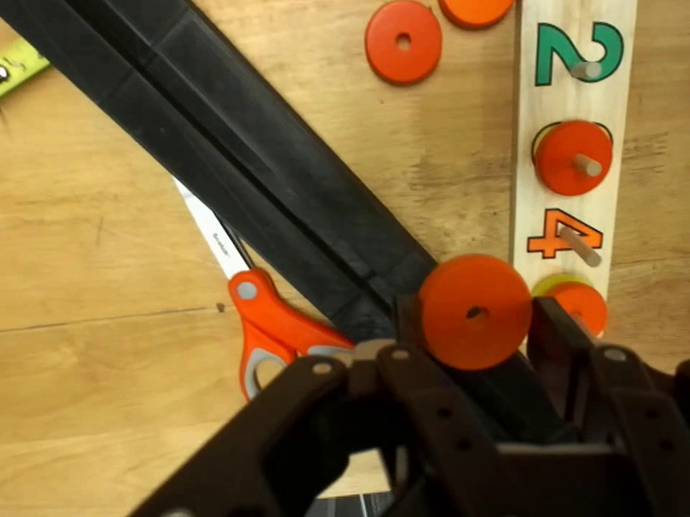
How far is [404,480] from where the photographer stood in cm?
10.4

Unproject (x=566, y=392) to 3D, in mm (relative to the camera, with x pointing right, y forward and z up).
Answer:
(58, 133, -35)

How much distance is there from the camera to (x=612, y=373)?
0.113m

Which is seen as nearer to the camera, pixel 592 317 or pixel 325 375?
pixel 325 375

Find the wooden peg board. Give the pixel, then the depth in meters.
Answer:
[562,97], 0.251 meters

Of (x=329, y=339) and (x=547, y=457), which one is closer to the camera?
(x=547, y=457)

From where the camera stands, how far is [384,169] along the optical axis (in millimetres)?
278

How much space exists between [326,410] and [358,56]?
0.199 metres

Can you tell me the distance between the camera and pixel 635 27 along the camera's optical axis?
24.9cm

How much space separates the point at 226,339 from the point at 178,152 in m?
0.116

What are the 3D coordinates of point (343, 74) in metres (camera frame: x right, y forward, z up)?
(-0.001, 0.263, 0.092)

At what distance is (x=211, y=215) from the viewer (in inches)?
11.32

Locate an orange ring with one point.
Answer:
(455,334)

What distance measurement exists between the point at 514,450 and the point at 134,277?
260 mm

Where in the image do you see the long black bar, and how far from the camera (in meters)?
(264, 143), 0.258 meters

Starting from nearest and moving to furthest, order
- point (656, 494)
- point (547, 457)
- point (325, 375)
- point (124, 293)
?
1. point (656, 494)
2. point (547, 457)
3. point (325, 375)
4. point (124, 293)

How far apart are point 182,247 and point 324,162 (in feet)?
0.319

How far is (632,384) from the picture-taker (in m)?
0.107

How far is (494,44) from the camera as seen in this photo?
255mm

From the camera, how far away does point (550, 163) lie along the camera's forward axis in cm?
25.0
